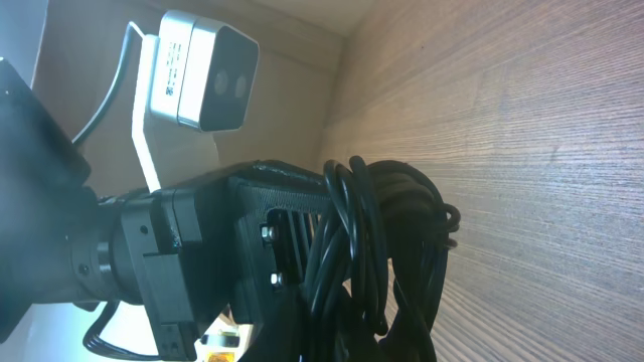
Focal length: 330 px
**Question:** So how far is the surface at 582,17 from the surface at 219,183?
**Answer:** 30.6 centimetres

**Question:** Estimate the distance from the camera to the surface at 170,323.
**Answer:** 11.5 centimetres

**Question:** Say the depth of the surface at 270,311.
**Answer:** 13.4 centimetres

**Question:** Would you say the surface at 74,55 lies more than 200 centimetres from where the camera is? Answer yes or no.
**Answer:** no

